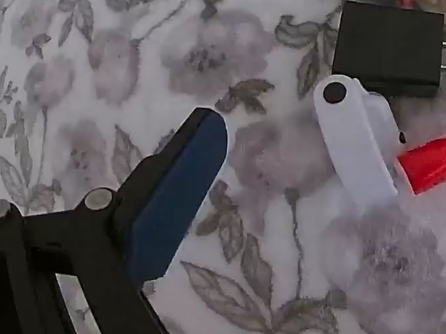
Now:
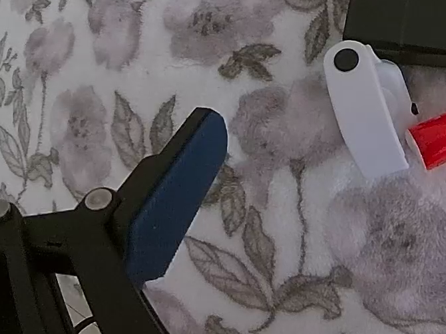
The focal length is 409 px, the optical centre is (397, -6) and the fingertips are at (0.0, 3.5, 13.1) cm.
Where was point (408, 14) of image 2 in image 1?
[393, 48]
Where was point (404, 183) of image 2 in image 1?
[394, 210]
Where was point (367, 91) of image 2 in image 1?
[355, 122]
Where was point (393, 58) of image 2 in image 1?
[380, 90]
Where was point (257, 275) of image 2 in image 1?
[256, 299]
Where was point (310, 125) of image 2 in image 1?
[303, 156]
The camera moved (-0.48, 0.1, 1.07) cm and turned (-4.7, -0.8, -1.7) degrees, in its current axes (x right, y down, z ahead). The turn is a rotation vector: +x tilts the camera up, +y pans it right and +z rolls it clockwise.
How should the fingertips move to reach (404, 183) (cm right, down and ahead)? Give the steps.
Same point in image 1: (394, 210)
Lens distortion: too large to triangulate
Depth ≈ 17.7 cm
Right of the camera ≈ 0.3 cm
Down from the camera ≈ 8.9 cm
Offset = (right, down, depth) - fingertips = (0.3, 8.9, 17.7) - (0.0, 3.5, 13.1) = (0.3, 5.4, 4.6) cm
Between the fingers? no
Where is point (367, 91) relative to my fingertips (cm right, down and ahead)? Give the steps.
Same point in image 1: (355, 122)
Lens distortion: small
Without the rotation = (355, 122) rotated by (4.7, 0.8, 1.7) degrees = (358, 85)
Parallax in x = 358 - 367 = -9 px, too small to triangulate
Depth ≈ 14.6 cm
Right of the camera = (x - centre x) * depth / focal length = (367 - 397) * 14.6 / 409 = -1.1 cm
Down from the camera = (y - centre y) * depth / focal length = (91 - (-6)) * 14.6 / 409 = 3.5 cm
Offset = (right, down, depth) - fingertips = (-1.1, 3.5, 14.6) - (0.0, 3.5, 13.1) = (-1.1, 0.0, 1.5) cm
Between the fingers? maybe
